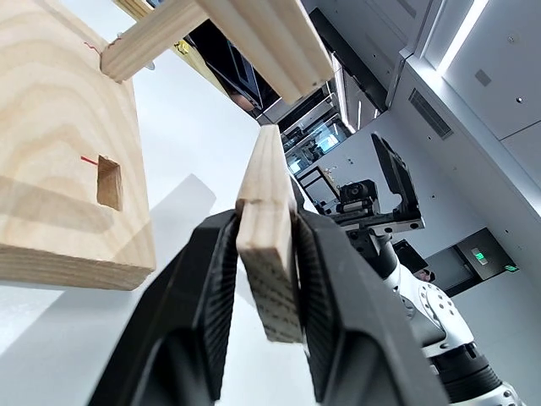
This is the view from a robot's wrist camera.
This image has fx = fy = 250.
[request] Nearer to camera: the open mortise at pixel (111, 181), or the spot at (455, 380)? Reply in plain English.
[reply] Weighing the open mortise at pixel (111, 181) against the spot at (455, 380) for camera distance, the nearer is the open mortise at pixel (111, 181).
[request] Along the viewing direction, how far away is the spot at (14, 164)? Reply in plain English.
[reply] From where the picture was taken, the spot at (14, 164) is about 10.5 centimeters away.
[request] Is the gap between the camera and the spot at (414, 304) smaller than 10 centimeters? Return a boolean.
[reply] False
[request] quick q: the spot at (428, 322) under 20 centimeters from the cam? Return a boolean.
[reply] False
